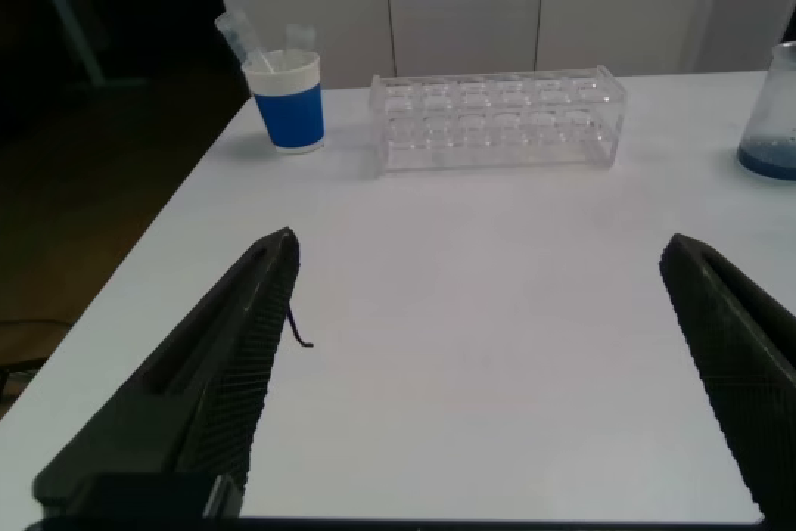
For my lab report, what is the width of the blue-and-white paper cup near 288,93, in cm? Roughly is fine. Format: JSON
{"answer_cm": 7}
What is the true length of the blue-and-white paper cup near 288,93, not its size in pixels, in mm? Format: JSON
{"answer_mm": 106}
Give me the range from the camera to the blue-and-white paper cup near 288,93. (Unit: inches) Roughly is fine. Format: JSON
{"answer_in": 19}
